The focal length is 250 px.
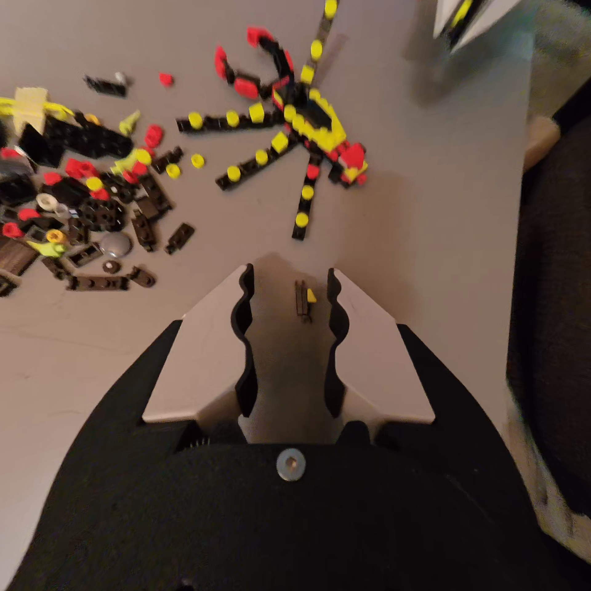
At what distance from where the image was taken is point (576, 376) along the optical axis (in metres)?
0.170

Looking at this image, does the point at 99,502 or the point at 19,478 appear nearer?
the point at 99,502

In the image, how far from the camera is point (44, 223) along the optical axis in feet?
0.448

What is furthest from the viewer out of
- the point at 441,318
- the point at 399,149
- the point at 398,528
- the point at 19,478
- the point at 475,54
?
the point at 475,54

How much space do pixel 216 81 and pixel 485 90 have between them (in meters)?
0.247

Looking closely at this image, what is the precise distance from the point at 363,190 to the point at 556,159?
182mm

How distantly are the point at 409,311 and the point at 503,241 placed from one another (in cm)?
11.0

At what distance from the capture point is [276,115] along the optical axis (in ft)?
0.584

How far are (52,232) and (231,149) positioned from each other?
11.9 cm

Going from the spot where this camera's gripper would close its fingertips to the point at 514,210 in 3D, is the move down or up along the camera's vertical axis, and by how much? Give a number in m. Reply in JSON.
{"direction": "up", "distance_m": 0.059}

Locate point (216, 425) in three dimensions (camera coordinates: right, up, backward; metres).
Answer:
(-0.021, -0.034, -0.064)

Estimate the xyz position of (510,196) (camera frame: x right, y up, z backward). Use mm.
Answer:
(187, 86, -216)

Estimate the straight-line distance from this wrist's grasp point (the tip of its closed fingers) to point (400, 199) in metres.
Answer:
0.110

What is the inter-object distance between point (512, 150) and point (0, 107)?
1.252ft

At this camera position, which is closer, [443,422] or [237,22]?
[443,422]

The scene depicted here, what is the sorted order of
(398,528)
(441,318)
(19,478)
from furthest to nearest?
(441,318), (19,478), (398,528)

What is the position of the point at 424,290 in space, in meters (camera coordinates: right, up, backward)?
(0.095, 0.004, -0.182)

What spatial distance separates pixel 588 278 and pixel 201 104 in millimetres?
299

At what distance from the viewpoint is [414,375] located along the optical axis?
0.073 meters

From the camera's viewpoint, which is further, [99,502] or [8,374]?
[8,374]

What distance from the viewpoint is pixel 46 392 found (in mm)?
128

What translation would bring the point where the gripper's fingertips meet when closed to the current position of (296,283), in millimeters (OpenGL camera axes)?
(1, -7, -10)

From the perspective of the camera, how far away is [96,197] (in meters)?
0.148

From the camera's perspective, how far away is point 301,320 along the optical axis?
0.527 ft

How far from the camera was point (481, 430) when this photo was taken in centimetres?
6.0

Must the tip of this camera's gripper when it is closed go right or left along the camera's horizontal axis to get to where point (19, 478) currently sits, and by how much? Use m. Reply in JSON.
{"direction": "left", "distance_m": 0.132}

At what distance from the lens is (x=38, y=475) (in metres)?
0.121
